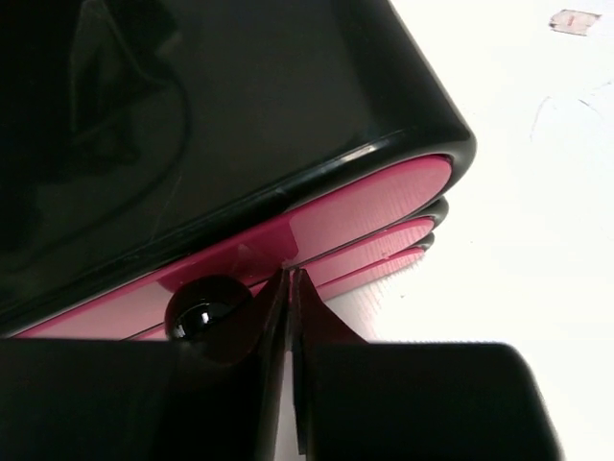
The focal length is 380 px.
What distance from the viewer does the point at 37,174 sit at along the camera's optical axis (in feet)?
0.369

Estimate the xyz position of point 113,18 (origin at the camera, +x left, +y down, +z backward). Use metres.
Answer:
(0.062, -0.069, -0.118)

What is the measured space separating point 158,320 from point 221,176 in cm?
7.8

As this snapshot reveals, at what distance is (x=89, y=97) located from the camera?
0.369 ft

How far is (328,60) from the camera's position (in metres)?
0.100

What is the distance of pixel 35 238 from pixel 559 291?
0.278 m

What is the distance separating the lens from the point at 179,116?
0.104 metres

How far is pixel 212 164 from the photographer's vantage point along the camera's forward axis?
0.324 feet

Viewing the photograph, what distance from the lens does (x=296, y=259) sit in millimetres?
141

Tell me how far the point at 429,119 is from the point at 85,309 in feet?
0.364

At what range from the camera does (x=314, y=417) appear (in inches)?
1.21

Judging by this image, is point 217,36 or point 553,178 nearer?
point 217,36

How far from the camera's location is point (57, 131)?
0.113 meters

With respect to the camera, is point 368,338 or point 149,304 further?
point 368,338

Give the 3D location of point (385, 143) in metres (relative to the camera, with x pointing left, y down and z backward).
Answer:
(-0.019, -0.023, -0.093)

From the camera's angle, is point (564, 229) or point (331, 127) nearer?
point (331, 127)

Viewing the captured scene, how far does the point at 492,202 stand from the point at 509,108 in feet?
0.247

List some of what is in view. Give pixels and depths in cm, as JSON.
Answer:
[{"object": "black knob", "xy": [203, 312], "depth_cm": 11.4}]
